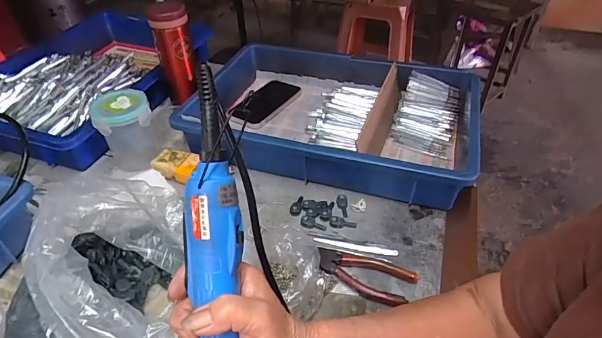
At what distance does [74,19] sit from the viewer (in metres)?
2.04

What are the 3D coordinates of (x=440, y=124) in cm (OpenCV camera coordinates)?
(22.1, -7.0, 60.6)

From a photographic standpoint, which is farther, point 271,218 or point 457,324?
point 271,218

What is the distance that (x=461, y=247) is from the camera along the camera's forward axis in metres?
0.46

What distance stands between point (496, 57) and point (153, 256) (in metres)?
1.36

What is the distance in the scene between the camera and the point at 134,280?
1.406 feet

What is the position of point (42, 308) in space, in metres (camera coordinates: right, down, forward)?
(-0.240, 0.130, 0.357)

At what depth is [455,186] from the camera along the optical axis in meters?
0.46

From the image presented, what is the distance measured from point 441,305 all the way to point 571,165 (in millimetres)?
1263

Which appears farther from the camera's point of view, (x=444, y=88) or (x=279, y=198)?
(x=444, y=88)

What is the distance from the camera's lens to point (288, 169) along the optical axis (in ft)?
1.81

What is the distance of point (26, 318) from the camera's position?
36.2cm

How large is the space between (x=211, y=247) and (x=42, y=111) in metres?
0.48

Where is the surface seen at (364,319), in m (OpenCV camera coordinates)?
(0.053, 0.124, 0.316)

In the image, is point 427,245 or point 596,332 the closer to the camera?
point 596,332

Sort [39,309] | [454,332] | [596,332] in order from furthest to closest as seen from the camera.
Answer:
[39,309]
[454,332]
[596,332]

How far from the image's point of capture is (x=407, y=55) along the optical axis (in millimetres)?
1699

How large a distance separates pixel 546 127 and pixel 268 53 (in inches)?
46.87

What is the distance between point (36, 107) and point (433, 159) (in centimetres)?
60.9

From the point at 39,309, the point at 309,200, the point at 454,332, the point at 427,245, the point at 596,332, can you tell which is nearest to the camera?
the point at 596,332

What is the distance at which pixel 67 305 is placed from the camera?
1.123 ft

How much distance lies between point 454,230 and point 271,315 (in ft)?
0.97

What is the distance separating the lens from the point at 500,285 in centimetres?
31.8
